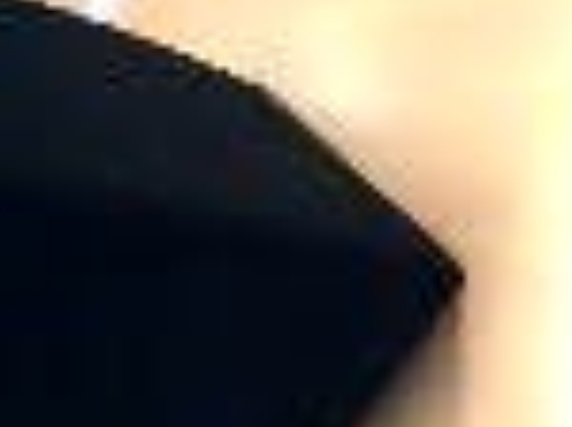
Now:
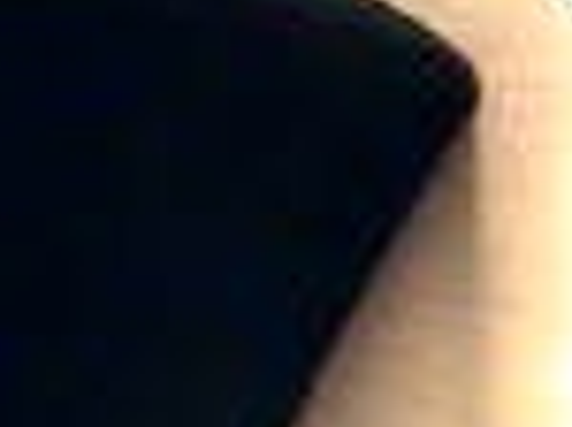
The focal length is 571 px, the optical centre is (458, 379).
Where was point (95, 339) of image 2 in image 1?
[273, 383]
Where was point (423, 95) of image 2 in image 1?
[432, 277]
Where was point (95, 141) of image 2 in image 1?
[309, 298]
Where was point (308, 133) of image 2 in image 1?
[383, 296]
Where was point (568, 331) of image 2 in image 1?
[497, 391]
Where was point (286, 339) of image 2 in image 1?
[346, 393]
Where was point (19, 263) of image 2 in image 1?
[263, 344]
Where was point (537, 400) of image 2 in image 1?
[482, 426]
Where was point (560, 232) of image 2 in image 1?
[494, 345]
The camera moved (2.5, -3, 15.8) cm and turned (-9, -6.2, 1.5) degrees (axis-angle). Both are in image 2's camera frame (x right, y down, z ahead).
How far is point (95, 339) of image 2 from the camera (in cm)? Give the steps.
Same point in image 1: (273, 383)
Lens distortion: too large to triangulate
Depth by eye ≈ 12.4 cm
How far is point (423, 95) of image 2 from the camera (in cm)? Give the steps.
Same point in image 1: (432, 277)
Lens distortion: too large to triangulate
Depth by eye ≈ 13.6 cm
